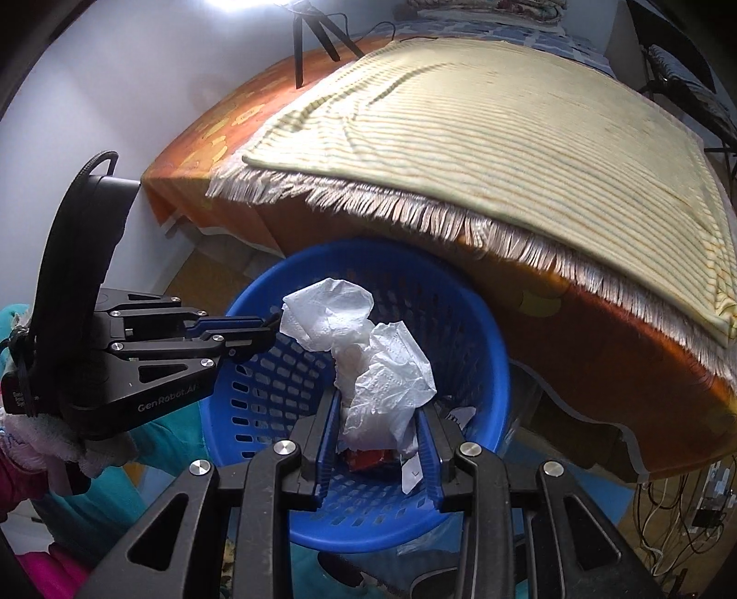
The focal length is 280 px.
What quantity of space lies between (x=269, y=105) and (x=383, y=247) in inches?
14.68

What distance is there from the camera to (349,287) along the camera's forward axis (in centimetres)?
13.2

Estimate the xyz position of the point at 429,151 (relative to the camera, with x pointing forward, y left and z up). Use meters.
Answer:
(0.188, -0.046, 0.131)

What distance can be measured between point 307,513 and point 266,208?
290 mm

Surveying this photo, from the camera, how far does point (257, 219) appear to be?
12.15 inches

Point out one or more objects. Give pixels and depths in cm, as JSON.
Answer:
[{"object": "yellowish striped fringed blanket", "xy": [484, 138], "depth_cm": 18.2}, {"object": "bed", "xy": [599, 368], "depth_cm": 17.1}]

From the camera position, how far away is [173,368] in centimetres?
11.0

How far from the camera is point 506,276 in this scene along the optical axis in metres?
0.16

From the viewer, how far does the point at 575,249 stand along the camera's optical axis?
13.3 cm

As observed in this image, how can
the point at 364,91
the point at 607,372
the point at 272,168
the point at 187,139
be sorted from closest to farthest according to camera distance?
the point at 607,372
the point at 272,168
the point at 364,91
the point at 187,139

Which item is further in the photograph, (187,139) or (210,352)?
(187,139)

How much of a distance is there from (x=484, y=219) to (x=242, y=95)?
0.70 meters

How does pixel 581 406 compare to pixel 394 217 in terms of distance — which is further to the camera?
pixel 581 406

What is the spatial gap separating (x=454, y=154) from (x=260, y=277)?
19.9 cm

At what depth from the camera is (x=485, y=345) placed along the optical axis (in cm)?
18.4

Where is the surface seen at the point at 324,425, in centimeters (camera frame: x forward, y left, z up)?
(8.8, 1.5, -3.5)

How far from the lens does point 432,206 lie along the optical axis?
6.66 inches

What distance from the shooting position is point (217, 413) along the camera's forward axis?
217 millimetres
